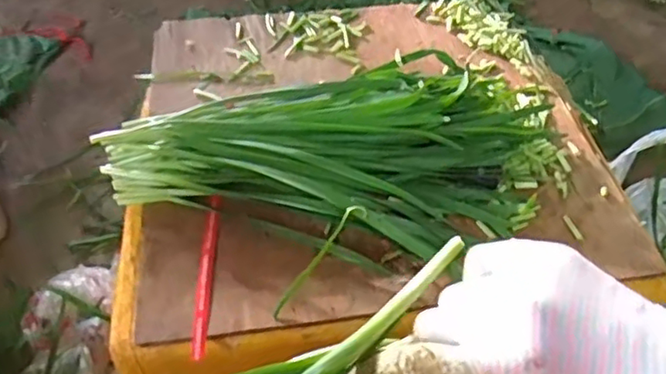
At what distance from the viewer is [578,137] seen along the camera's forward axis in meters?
0.67

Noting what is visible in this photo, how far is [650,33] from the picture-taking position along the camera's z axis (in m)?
1.27

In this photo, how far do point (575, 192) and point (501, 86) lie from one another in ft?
0.56

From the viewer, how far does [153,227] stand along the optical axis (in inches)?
23.45

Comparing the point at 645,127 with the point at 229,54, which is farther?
the point at 645,127

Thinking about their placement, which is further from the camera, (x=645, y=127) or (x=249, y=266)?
(x=645, y=127)

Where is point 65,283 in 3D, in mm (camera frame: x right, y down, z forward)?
(-327, 118, 751)

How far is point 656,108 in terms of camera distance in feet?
3.65

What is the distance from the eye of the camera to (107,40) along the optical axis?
125.0cm

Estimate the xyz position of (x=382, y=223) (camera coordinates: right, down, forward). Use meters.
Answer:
(0.045, 0.033, 0.555)

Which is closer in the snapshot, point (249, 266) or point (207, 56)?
point (249, 266)

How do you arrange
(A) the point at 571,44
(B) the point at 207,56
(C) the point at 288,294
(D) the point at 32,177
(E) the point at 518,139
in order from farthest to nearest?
(A) the point at 571,44 → (D) the point at 32,177 → (B) the point at 207,56 → (E) the point at 518,139 → (C) the point at 288,294

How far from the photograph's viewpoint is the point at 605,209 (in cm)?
60.6

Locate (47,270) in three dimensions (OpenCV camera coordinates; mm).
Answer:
(-412, 121, 886)

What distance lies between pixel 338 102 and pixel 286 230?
157 millimetres

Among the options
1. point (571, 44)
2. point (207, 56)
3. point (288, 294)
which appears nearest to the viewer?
point (288, 294)

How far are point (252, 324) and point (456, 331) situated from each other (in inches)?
12.18

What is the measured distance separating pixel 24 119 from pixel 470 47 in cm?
80.4

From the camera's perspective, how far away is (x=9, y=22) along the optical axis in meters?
1.29

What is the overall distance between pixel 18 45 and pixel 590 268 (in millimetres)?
1255

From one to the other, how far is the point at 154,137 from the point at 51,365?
12.60 inches

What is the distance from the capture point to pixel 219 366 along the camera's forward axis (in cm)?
50.6

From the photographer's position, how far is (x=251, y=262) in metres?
0.57
